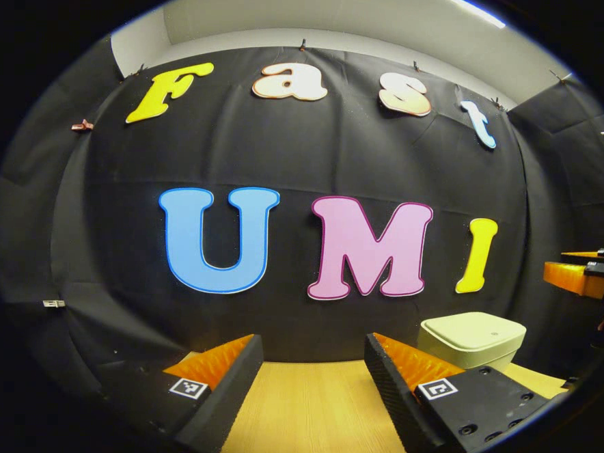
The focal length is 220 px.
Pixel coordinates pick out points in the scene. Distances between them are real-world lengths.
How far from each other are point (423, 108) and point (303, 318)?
88.2 centimetres

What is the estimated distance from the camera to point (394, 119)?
1.912 feet

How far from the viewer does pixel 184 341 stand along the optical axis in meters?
0.548

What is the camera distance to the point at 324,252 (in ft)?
1.806

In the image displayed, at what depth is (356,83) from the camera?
0.590 m

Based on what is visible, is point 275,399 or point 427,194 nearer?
point 275,399

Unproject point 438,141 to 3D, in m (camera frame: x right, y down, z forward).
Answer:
(0.454, -0.335, 0.584)

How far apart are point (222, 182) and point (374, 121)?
1.626 feet

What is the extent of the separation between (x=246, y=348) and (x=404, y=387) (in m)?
0.095

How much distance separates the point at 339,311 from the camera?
1.815 ft

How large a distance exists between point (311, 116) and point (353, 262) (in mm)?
489

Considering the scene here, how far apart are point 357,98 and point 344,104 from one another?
5.8cm

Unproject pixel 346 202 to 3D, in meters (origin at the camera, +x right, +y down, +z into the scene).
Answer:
(0.116, -0.072, 0.557)

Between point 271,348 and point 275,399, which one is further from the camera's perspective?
point 271,348

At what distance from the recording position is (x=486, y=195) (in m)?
0.580

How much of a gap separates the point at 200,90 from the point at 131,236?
1.935 feet

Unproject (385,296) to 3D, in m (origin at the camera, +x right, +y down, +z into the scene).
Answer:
(0.236, 0.223, 0.555)

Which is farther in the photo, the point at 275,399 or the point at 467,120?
the point at 467,120

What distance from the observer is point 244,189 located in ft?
1.801

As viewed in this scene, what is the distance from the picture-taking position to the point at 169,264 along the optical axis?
530 millimetres

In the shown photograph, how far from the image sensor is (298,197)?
55.6 cm
